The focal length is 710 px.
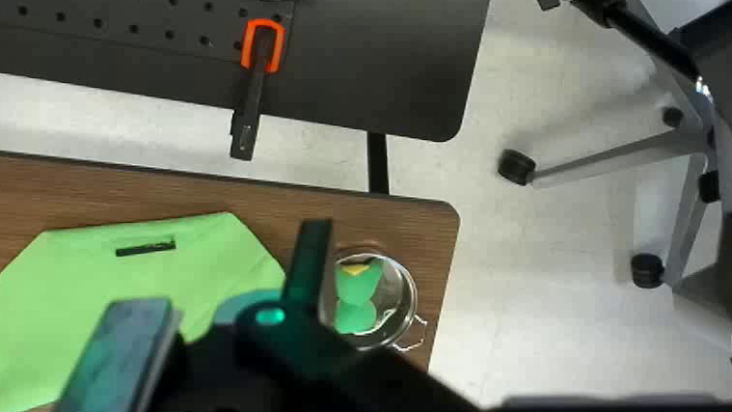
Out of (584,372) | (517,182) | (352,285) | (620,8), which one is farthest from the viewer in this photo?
(584,372)

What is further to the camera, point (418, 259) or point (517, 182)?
point (517, 182)

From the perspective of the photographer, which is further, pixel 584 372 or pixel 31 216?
pixel 584 372

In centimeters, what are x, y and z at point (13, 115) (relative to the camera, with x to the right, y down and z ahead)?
(-56.7, -14.8, 117.5)

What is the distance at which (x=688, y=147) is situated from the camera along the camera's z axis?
1.15 meters

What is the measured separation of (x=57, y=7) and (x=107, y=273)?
225mm

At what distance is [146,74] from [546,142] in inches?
35.59

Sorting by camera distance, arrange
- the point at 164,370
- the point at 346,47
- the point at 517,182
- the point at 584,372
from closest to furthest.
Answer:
the point at 164,370
the point at 346,47
the point at 517,182
the point at 584,372

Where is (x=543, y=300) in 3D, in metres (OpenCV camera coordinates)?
(0.354, 0.188, 1.402)

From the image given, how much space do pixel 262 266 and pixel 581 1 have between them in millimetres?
347

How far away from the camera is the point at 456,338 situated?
1.41 meters

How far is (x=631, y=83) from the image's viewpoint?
1.29 m

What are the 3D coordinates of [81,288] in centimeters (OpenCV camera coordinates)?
(-24.0, 7.0, 62.3)

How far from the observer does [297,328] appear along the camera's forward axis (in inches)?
4.44

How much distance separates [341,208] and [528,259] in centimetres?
81.9

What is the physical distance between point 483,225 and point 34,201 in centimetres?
89.4

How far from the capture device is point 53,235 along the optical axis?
60.4cm

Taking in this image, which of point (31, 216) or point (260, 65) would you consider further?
point (31, 216)

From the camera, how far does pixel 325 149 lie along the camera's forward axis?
125.6 cm

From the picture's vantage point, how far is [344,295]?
0.64 m

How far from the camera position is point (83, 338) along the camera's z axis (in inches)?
25.07

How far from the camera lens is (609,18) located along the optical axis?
1.685ft
